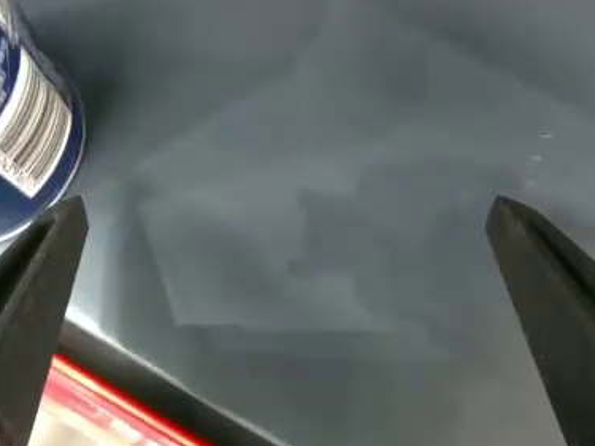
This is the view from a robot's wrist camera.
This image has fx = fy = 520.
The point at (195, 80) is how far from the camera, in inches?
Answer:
6.7
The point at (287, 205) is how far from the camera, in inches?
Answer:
6.5
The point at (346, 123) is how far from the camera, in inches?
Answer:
6.9
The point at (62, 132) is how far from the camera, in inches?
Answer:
5.8
